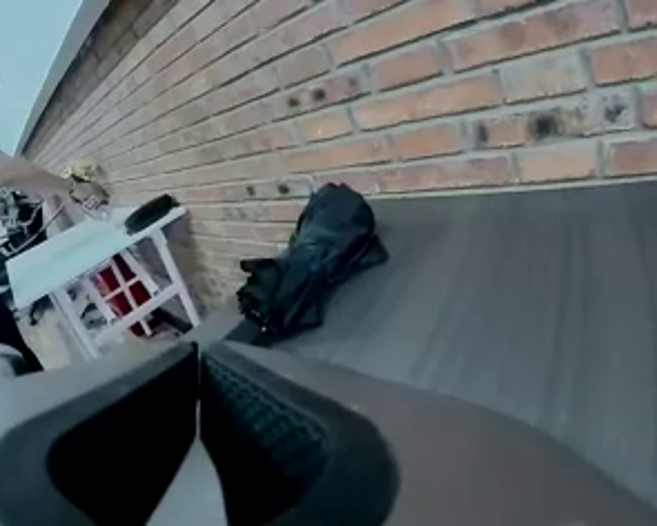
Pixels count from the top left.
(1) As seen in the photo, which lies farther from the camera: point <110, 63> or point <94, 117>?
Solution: point <94, 117>
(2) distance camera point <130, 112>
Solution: roughly 929 mm
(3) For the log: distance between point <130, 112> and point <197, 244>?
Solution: roughly 538 mm
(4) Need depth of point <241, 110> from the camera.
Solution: roughly 687 mm
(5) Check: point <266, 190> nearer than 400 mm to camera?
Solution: no
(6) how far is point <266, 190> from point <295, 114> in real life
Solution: roughly 225 mm
